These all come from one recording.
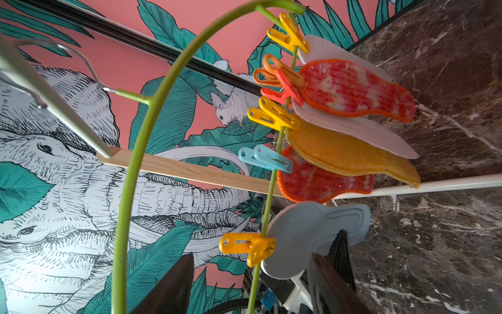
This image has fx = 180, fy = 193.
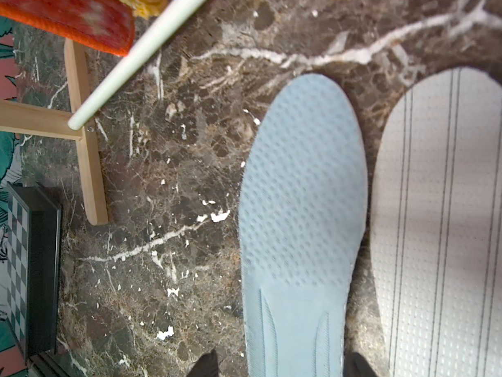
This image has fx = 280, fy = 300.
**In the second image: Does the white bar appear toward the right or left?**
left

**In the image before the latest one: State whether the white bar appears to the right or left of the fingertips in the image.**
right

